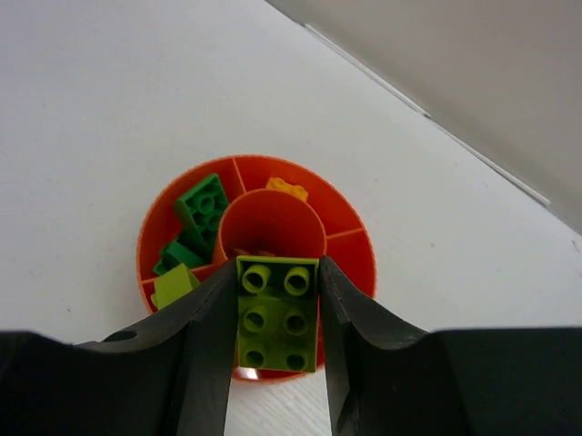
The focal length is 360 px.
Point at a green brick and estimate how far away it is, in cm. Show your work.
Position in the image: (277, 286)
Opposite edges: (276, 368), (277, 257)
Size in pixels = sqrt((277 - 276)**2 + (368 - 257)**2) = 111 px
Physical size ~ 4.4 cm
Distance from the camera = focal length * physical size / size in pixels = 360 * 4.4 / 111 = 14.3 cm
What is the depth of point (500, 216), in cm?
42.9
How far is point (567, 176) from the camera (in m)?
0.455
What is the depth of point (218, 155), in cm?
36.1
